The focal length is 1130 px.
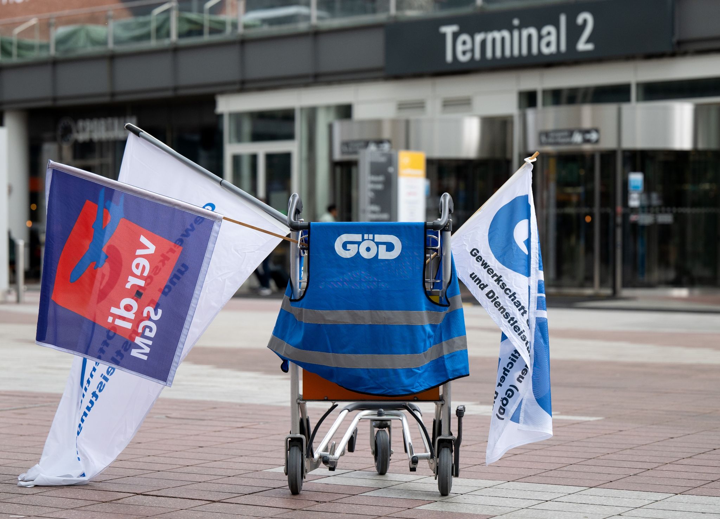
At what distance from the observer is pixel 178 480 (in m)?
5.53

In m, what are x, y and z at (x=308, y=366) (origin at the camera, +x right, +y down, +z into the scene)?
(-0.23, 0.48, 5.04)

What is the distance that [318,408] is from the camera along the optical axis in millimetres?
8078

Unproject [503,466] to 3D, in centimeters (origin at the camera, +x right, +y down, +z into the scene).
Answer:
(76, 110, 598)

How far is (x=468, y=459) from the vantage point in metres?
6.17

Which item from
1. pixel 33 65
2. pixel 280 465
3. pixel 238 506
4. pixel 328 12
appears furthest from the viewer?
pixel 33 65

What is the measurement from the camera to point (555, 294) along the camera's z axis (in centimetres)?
2295

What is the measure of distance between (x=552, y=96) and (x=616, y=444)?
17.7m

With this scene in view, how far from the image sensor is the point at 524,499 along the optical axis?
507 centimetres

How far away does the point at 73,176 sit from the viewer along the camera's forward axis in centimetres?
508

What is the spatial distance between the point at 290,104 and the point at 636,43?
874 cm

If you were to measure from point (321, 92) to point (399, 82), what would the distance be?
2083mm

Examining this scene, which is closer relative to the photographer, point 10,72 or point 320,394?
point 320,394

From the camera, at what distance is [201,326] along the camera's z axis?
5.09 meters

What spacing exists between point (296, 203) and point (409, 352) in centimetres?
88

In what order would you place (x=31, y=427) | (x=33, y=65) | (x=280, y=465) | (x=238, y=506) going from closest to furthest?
(x=238, y=506) → (x=280, y=465) → (x=31, y=427) → (x=33, y=65)

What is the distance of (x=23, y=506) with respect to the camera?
4.87 m

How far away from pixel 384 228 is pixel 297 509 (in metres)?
1.28

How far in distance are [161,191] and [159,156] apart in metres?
0.18

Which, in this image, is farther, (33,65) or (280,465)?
(33,65)

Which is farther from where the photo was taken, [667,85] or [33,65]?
[33,65]

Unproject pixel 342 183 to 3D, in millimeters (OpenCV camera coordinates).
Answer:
(-380, -1688, 25188)

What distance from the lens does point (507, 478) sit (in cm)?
562
